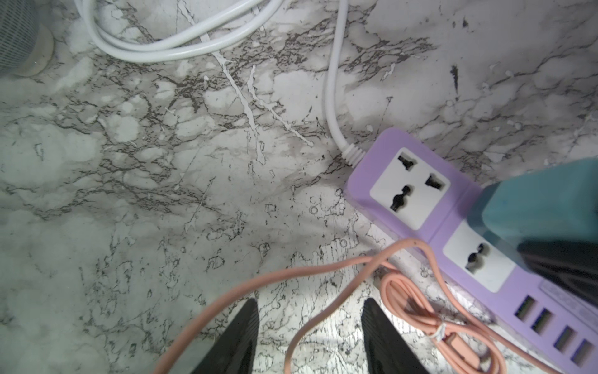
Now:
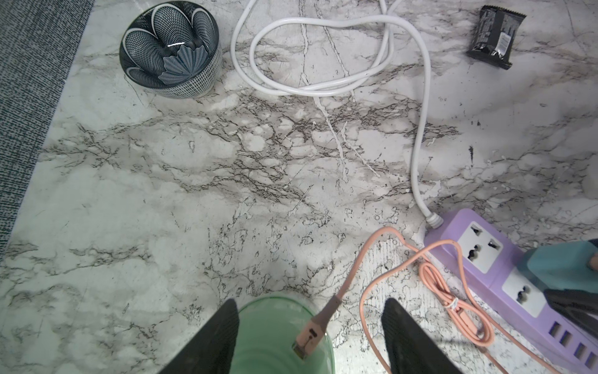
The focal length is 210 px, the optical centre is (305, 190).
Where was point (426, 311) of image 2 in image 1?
hidden
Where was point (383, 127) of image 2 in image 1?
[311, 63]
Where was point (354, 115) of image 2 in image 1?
[264, 52]
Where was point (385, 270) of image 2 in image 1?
[332, 289]
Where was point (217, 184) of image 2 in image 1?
[82, 201]
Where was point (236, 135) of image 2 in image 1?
[97, 121]
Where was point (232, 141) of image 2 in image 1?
[93, 133]
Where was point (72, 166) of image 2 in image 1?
out of view
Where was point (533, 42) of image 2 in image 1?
out of view
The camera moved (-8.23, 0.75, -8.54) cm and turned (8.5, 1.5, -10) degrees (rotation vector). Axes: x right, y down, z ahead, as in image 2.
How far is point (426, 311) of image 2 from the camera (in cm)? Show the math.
Same point in image 1: hidden, so can't triangulate
Depth by eye ≈ 21.1 cm
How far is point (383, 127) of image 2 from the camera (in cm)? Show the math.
Same point in image 1: (311, 63)
Lens distortion: small, but non-square pixels can throw off triangulation
Depth by eye ≈ 25.8 cm
